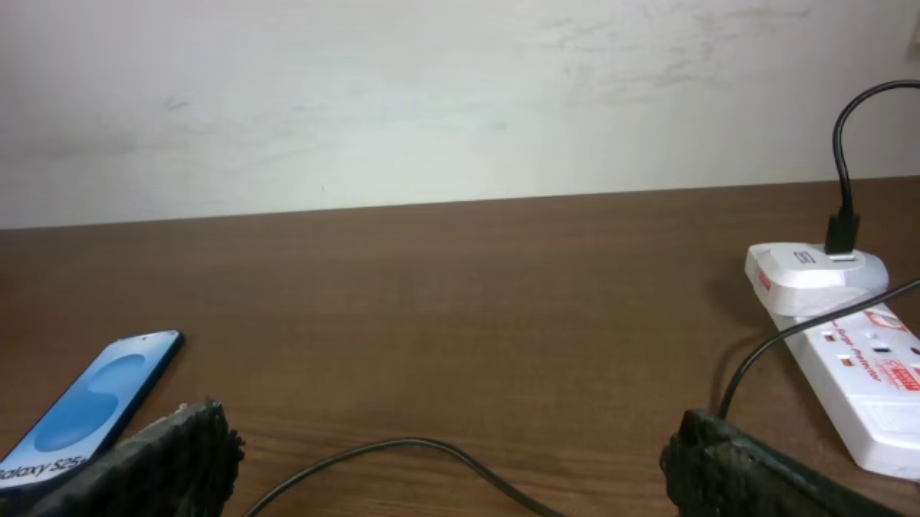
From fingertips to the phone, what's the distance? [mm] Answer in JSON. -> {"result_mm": 389}
